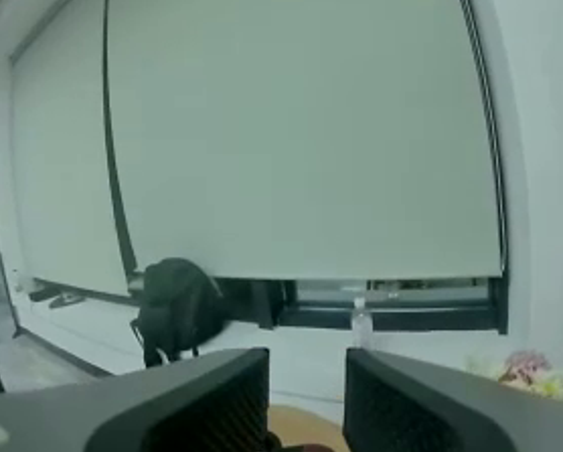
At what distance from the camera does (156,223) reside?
1439 mm

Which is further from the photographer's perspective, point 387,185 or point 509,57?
point 387,185

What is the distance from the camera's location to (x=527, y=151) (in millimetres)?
557

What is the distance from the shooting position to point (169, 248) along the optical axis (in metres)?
1.423

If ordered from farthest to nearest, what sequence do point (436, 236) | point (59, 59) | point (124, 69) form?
point (59, 59) → point (124, 69) → point (436, 236)

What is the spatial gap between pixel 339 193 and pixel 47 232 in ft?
7.560

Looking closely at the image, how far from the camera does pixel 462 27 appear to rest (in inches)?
28.15

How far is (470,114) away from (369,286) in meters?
0.853

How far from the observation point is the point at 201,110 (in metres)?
1.204

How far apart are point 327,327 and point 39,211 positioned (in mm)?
2361

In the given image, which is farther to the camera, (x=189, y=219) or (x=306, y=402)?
(x=189, y=219)

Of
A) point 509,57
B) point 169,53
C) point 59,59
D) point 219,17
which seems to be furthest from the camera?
point 59,59

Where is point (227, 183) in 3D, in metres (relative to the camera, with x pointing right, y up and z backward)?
(-0.214, 0.167, -1.199)

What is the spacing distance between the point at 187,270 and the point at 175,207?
12.15 inches

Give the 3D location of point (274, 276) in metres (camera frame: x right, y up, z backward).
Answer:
(-0.028, -0.195, -1.172)

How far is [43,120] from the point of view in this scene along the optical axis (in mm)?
1936

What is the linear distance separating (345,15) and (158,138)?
0.963 metres

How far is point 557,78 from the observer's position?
48.9cm

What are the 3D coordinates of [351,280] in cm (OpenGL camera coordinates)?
(23.9, -19.1, -103.4)

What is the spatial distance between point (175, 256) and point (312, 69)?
1013mm

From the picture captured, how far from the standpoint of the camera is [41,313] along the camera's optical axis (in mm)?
1906

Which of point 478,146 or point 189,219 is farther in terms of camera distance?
point 189,219

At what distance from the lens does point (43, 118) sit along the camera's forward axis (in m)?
1.932
